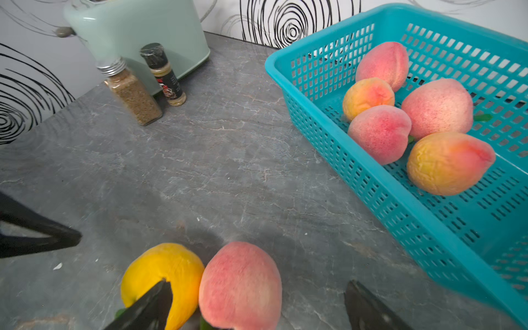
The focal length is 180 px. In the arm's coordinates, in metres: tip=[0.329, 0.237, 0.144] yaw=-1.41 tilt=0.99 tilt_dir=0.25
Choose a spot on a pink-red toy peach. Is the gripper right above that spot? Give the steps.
Pink-red toy peach: at (239, 282)
Where the gripper would land: (272, 272)
Error right in the image ≈ -0.026 m
Error up in the image ≈ -0.007 m
Image right, in the arm's axes = (cos(yaw), sin(yaw)) = (cos(-1.41), sin(-1.41)) = (0.160, -0.987)
Image up, in the arm's axes = (-sin(yaw), cos(yaw)) = (0.987, 0.160)
Move = error right × image right + error up × image up = -0.026 × (0.160, -0.987) + (-0.007) × (0.987, 0.160) = (-0.011, 0.025) m
Goal = tip + move = (0.329, 0.237) + (-0.011, 0.025) = (0.318, 0.262) m
Distance to move = √((-0.011)² + 0.025²) = 0.027 m
Lined up (within 0.02 m)? 0.027 ≥ 0.02, so no
